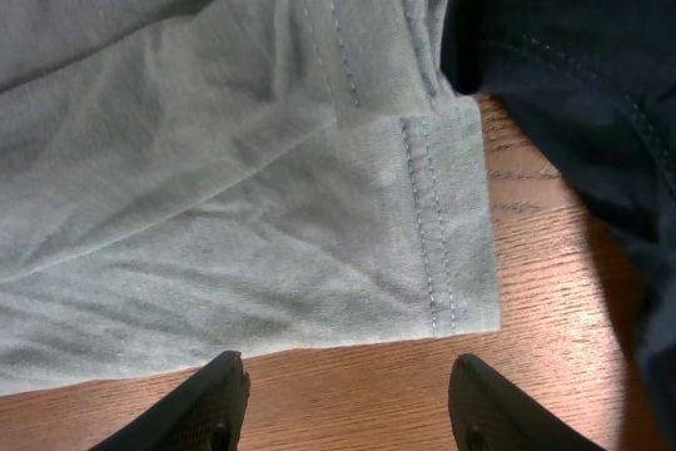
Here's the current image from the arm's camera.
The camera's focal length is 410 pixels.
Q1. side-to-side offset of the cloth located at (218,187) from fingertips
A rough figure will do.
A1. Left by 42 millimetres.

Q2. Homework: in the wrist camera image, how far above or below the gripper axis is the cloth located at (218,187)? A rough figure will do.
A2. Up by 27 millimetres.

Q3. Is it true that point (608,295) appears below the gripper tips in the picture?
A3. No.

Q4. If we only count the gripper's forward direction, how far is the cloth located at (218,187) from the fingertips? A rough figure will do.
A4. Roughly 53 millimetres.

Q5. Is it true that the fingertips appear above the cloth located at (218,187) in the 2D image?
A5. No.

